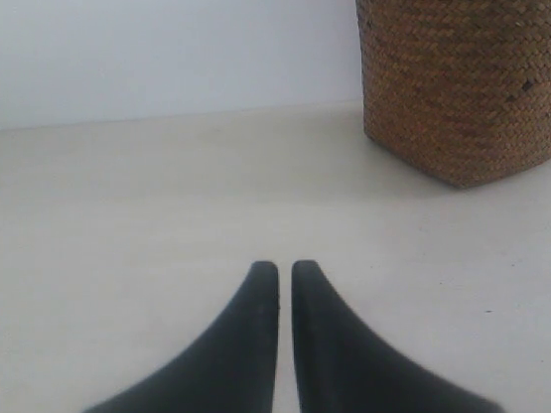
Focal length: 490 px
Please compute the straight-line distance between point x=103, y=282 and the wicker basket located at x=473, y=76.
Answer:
About 358 mm.
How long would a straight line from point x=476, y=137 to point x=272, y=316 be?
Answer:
About 413 mm, straight-line.
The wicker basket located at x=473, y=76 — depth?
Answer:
Roughly 415 mm from the viewpoint.
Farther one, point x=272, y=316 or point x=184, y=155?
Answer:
Looks like point x=184, y=155.
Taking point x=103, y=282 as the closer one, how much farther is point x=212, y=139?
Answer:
209 mm, approximately.
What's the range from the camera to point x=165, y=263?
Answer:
I'd estimate 430 mm.
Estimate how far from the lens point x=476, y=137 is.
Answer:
Estimated at 446 mm.
